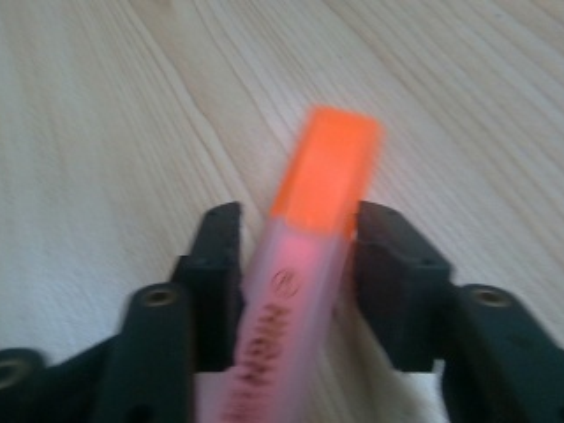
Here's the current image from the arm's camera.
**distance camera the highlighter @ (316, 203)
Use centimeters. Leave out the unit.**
9.5

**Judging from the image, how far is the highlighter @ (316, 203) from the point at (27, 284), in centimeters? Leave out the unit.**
9.4

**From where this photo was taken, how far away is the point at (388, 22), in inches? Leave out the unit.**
5.9

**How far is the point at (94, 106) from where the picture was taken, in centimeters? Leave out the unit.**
14.2

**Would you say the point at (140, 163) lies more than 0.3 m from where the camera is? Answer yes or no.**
No.

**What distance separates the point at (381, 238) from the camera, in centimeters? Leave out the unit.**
7.9

